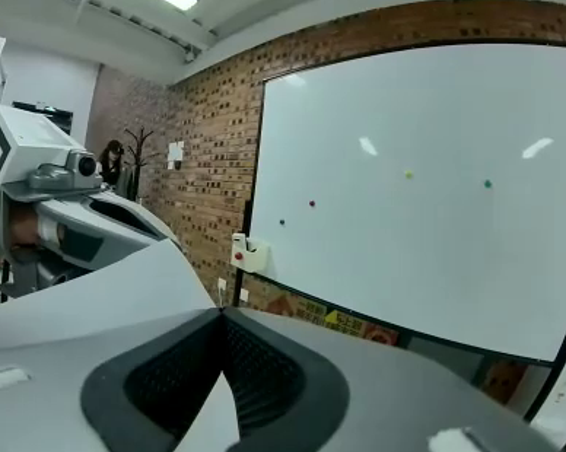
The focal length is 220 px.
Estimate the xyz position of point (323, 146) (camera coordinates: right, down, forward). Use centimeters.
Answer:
(14.4, -26.8, 73.8)

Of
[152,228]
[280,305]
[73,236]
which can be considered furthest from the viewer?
[280,305]

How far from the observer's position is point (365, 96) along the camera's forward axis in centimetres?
64.7

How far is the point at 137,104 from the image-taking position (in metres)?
2.431

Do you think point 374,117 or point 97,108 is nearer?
point 374,117

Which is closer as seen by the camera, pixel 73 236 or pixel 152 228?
pixel 73 236

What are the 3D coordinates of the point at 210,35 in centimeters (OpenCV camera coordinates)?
(-62.9, -192.3, 165.9)

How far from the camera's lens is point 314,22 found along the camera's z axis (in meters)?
1.190

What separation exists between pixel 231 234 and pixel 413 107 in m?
1.402

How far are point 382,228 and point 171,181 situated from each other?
6.706ft

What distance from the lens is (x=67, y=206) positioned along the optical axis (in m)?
0.105

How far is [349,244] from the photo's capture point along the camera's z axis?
2.332 feet

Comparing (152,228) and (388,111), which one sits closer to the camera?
(152,228)

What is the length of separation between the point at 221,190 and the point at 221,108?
72.2 centimetres

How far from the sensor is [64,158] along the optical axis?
0.119m

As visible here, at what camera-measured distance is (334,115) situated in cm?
70.7

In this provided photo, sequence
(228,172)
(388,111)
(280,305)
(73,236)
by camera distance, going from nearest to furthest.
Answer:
(73,236) → (388,111) → (280,305) → (228,172)

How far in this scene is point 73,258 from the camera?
0.340ft

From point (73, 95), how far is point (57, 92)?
0.448m

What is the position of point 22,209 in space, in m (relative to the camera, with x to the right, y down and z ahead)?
(-0.177, -0.006, 0.086)

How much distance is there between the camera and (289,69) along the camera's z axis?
133.0 centimetres

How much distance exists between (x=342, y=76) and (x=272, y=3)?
4.739 feet

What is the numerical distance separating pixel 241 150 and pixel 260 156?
77.5 cm
